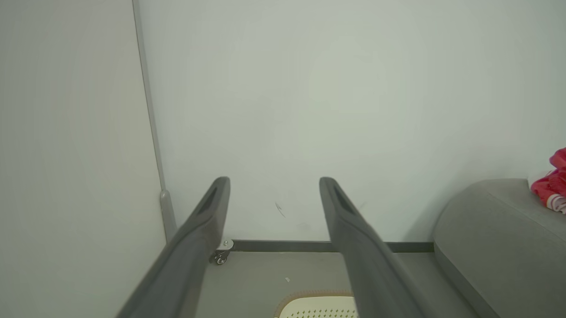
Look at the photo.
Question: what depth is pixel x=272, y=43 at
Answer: approx. 51.2cm

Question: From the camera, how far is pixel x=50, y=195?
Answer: approx. 29.1cm

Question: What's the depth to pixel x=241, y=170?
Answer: approx. 63.7cm

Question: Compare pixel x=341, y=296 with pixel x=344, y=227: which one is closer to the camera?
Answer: pixel x=344, y=227

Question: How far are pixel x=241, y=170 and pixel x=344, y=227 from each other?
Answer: approx. 56.7cm

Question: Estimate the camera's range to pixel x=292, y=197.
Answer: approx. 68.3cm

